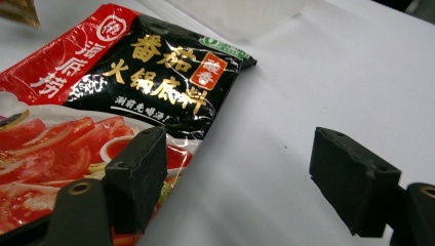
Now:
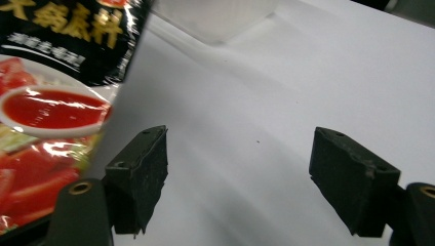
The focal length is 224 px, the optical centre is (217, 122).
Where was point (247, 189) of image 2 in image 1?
[275, 194]
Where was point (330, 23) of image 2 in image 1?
[357, 25]
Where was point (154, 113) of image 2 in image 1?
hidden
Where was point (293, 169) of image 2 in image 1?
hidden
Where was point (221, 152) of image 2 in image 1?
[247, 154]
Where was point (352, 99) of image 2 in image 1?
[380, 107]
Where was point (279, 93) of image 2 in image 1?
[306, 97]
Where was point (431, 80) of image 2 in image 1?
out of view
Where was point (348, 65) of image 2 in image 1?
[376, 70]
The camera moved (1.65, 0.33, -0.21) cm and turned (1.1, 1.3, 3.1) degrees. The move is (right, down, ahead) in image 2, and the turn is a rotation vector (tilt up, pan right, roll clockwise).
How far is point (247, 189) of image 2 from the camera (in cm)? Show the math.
Match in image 1: (275, 194)
Lens distortion: small
Without the rotation = (275, 194) rotated by (-1.1, -1.3, -3.1) degrees = (274, 195)
Disparity in x = 274 - 247 = 27 px
Pixels from centre = 274 - 217 = 57 px
Depth = (focal length * move right - pixels from centre * move ahead) / disparity = (224 * 1.65 - 57 * (-0.21)) / 27 = (369.6 - (-11.97)) / 27 = 381.57 / 27 = 14.1 cm
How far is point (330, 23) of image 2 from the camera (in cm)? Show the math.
Match in image 1: (357, 25)
Lens distortion: small
Without the rotation = (357, 25) rotated by (-1.1, -1.3, -3.1) degrees = (344, 24)
Disparity in x = 344 - 330 = 14 px
Pixels from centre = 344 - 217 = 127 px
Depth = (focal length * move right - pixels from centre * move ahead) / disparity = (224 * 1.65 - 127 * (-0.21)) / 14 = (369.6 - (-26.67)) / 14 = 396.27 / 14 = 28.3 cm
